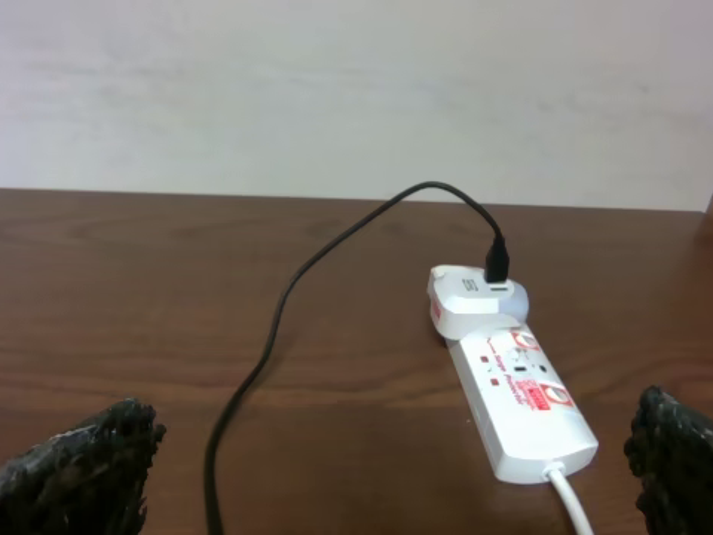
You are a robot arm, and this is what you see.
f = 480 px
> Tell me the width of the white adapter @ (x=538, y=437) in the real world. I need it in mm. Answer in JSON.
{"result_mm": 62}
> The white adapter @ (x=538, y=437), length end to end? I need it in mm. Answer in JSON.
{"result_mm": 155}
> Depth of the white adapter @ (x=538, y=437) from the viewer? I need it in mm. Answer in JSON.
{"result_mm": 278}
